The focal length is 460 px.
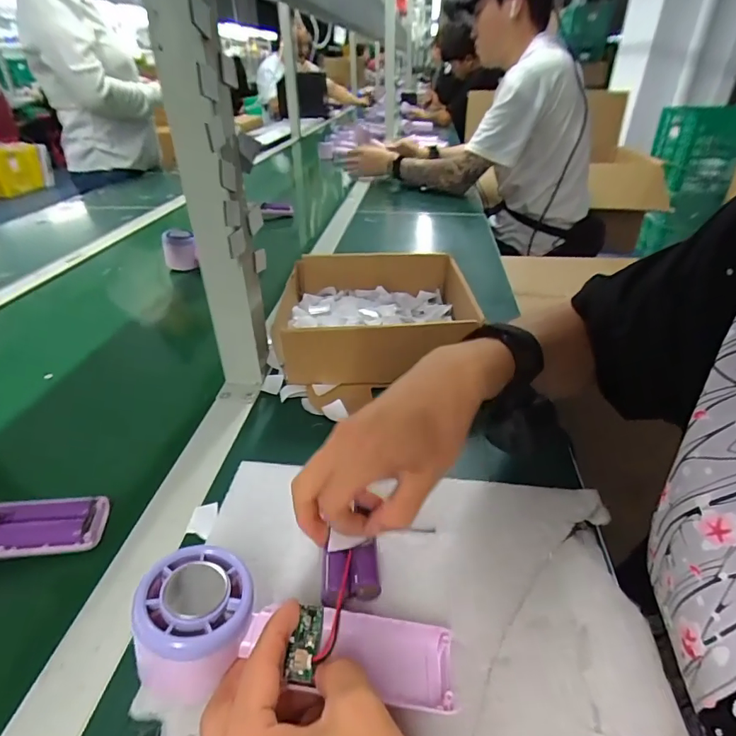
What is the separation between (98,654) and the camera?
10.62 inches

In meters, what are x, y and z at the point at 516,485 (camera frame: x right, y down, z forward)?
(0.118, 0.093, 0.365)

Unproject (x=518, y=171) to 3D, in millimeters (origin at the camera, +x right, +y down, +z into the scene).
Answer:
(397, -519, 1222)

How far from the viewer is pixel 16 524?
0.32m

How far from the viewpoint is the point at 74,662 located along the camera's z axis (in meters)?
0.27

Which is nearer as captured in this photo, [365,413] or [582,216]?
[365,413]

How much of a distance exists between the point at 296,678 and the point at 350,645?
0.04 meters

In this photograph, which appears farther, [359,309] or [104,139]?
[104,139]

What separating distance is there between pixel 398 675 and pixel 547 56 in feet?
4.58

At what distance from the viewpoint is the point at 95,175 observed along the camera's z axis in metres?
1.37

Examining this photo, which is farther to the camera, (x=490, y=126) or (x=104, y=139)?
(x=104, y=139)

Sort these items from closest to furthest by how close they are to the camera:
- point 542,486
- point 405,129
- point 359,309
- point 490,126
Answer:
point 542,486 → point 359,309 → point 490,126 → point 405,129

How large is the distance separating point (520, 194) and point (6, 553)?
4.312ft

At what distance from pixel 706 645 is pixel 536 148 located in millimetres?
1225

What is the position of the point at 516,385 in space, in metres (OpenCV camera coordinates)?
(0.107, 0.012, 0.331)

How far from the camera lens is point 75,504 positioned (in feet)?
1.11

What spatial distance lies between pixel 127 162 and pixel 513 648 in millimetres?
1526

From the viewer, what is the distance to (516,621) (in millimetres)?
275

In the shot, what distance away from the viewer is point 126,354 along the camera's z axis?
2.052ft

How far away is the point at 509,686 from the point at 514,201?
4.254 ft

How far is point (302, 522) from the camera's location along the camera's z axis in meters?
0.29

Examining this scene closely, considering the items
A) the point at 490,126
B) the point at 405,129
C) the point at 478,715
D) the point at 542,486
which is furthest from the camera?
the point at 405,129

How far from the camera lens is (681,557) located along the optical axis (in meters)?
0.24
